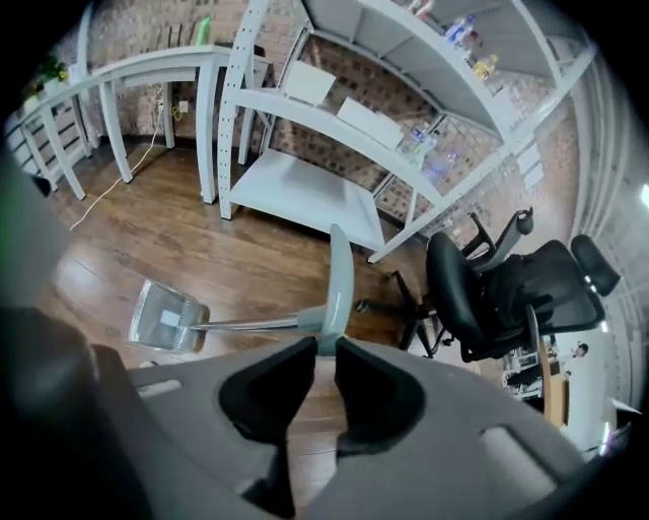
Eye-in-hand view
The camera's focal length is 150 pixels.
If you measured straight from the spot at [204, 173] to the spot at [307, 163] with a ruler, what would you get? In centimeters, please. 70.9 centimeters
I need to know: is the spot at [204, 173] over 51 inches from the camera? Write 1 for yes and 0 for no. 0
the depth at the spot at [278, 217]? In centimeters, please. 90.0 centimeters
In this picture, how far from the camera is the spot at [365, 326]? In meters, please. 0.808 meters
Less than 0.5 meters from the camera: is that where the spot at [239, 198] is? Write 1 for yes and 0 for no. 0
